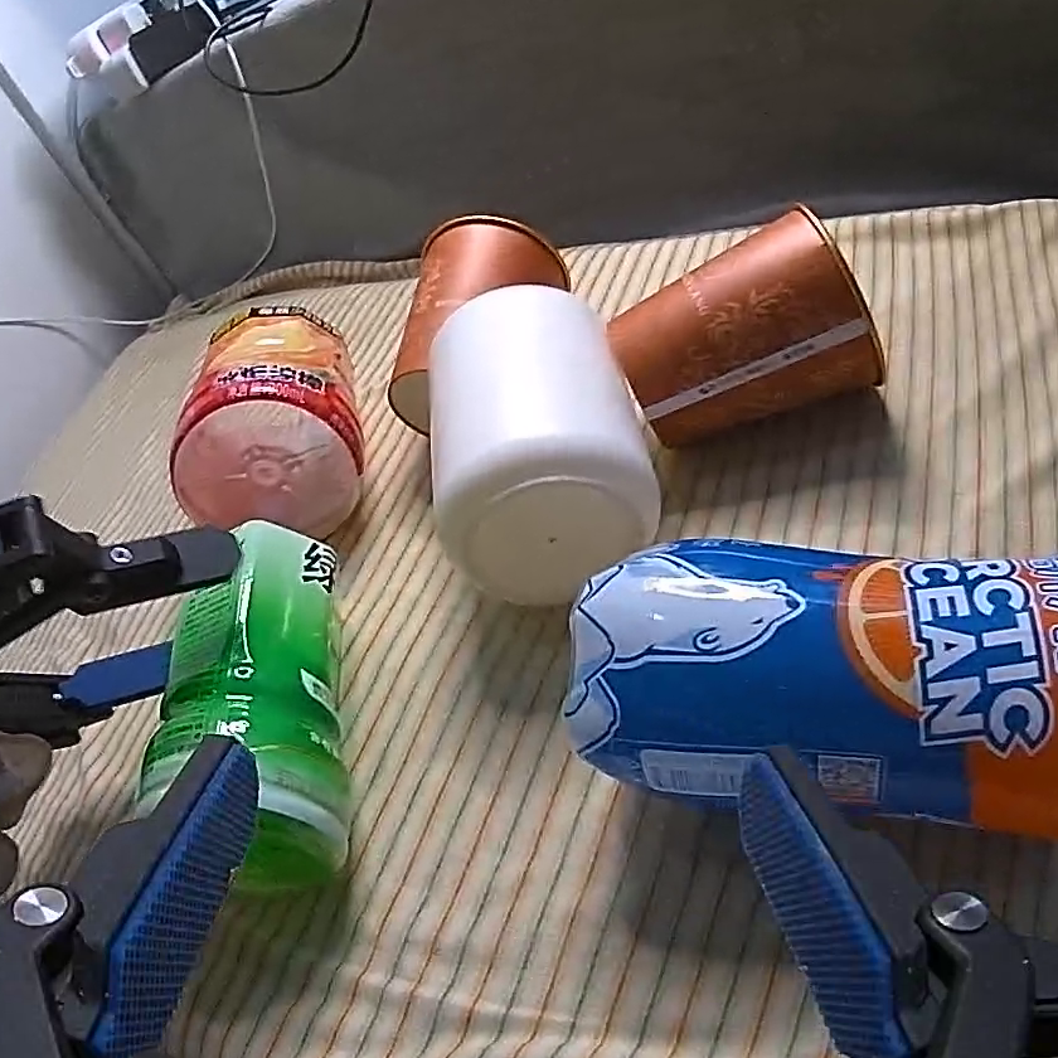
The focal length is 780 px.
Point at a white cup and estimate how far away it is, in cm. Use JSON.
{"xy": [547, 489], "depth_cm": 21.5}
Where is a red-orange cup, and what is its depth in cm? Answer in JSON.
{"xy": [763, 330], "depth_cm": 23.1}
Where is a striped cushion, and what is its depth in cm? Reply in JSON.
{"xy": [547, 1040], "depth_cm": 16.9}
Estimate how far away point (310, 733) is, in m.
0.217
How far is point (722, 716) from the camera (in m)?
0.150
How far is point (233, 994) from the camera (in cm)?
20.9
